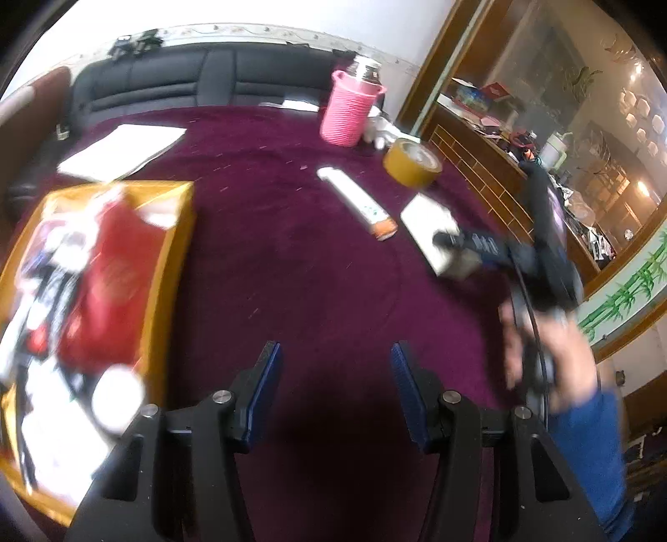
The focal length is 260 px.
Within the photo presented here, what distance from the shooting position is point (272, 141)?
0.379 meters

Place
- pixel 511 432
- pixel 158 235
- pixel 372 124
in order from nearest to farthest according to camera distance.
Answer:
pixel 511 432 < pixel 158 235 < pixel 372 124

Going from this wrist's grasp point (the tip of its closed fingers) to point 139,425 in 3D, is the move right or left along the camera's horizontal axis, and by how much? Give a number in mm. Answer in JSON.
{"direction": "left", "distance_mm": 61}

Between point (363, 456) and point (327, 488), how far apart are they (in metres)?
0.039

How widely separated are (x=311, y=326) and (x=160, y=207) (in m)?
0.200

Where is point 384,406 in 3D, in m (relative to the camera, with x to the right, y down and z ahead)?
(0.043, 0.107, 0.197)

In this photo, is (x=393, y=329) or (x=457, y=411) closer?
(x=457, y=411)

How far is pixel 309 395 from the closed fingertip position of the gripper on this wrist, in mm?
80

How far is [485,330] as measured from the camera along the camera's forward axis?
286mm

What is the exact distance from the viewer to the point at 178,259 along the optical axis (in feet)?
0.649

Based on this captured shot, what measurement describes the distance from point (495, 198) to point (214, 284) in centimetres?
108.4

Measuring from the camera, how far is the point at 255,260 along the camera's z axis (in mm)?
240

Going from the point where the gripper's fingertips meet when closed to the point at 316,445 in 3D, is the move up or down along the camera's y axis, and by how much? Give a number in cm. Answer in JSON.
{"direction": "down", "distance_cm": 8.9}

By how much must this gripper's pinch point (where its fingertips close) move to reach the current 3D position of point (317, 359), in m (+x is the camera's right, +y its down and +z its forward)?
(-0.014, 0.030, 0.075)

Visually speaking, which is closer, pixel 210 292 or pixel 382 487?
pixel 382 487

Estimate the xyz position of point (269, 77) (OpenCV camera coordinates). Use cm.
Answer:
(-32.3, -100.9, 93.5)

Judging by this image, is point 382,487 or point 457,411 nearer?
point 457,411

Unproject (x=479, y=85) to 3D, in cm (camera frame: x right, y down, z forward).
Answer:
(68.0, -92.3, 78.4)

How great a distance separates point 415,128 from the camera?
4.425ft

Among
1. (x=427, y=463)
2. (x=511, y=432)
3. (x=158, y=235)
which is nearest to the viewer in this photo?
(x=511, y=432)

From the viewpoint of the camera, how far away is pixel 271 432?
0.526 ft

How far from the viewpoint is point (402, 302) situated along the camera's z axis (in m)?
0.269

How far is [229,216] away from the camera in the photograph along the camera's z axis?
26.1cm

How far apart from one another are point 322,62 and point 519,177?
111.4 cm

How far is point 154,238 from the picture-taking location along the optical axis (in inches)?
7.59

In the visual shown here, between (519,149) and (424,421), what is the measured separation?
1.202m

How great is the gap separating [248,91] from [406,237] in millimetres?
1177
